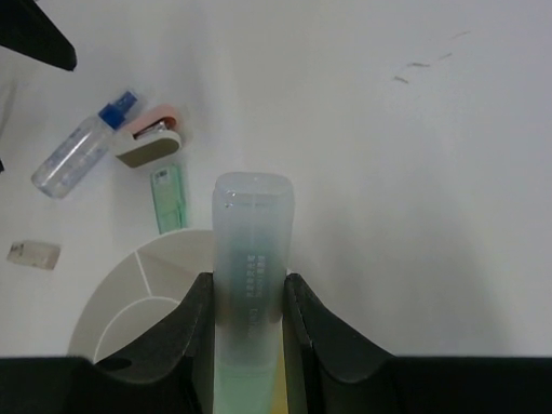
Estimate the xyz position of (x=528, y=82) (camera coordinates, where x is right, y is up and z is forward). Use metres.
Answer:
(0.175, 0.086, 0.303)

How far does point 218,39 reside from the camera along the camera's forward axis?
42.8cm

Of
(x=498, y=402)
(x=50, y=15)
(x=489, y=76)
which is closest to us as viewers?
(x=498, y=402)

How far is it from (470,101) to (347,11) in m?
0.144

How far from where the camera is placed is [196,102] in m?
0.404

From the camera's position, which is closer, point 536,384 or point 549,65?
point 536,384

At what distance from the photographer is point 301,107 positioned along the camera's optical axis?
0.360 metres

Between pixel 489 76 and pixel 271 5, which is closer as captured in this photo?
pixel 489 76

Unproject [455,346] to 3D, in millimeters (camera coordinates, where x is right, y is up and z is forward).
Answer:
(107, -83, 253)

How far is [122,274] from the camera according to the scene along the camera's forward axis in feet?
0.808

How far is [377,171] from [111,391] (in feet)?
0.956

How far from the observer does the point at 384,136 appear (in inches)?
12.77

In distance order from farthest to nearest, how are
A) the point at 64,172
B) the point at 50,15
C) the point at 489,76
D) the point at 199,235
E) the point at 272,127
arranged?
1. the point at 50,15
2. the point at 64,172
3. the point at 272,127
4. the point at 489,76
5. the point at 199,235

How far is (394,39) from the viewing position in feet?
1.169

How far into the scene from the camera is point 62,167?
40.2 centimetres

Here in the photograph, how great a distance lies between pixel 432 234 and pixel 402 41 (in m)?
0.167

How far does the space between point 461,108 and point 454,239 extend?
0.326ft

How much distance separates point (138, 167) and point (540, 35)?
0.340 meters

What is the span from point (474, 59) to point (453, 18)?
0.147 feet

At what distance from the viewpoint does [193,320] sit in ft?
0.327

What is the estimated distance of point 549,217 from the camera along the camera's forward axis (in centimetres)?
26.5

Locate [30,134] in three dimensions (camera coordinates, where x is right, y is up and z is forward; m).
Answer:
(-0.279, 0.083, 0.473)

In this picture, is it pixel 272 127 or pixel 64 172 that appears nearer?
pixel 272 127
